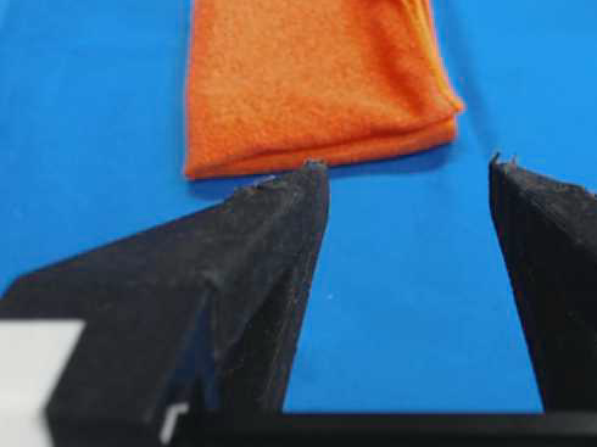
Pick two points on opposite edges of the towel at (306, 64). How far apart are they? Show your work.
True size ≈ 13.5 cm
Opposite edges: (186, 86), (435, 42)
Apparent size = √((435 - 186)² + (86 - 42)²) = 253 px
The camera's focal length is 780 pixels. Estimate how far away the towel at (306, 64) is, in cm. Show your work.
Depth = focal length × true size / apparent size = 780 × 13.5 / 253 = 41.6 cm
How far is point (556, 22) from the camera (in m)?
0.455
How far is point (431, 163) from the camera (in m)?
0.387
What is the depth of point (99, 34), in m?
0.461
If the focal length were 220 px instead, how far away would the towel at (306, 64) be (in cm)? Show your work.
Depth = focal length × true size / apparent size = 220 × 13.5 / 253 = 11.7 cm
